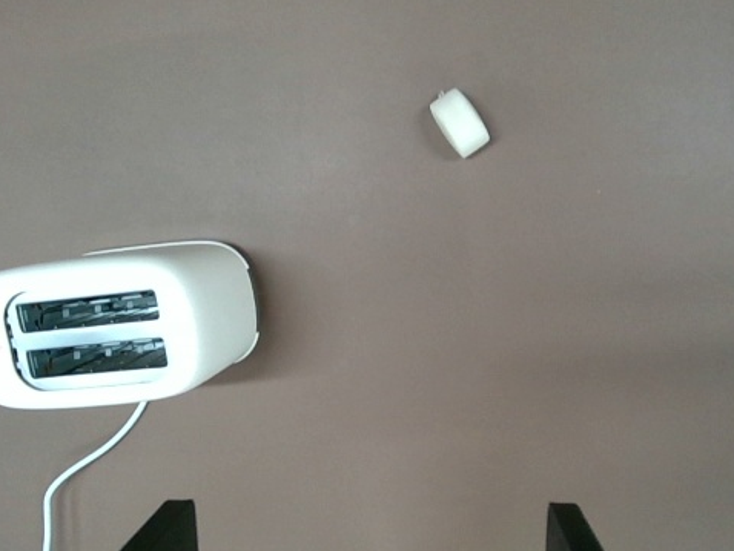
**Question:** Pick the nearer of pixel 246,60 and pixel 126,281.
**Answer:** pixel 126,281

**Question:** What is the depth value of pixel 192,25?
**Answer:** about 25.2 in

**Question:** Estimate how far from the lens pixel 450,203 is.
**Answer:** about 24.5 in

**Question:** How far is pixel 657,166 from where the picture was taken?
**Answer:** about 23.1 in

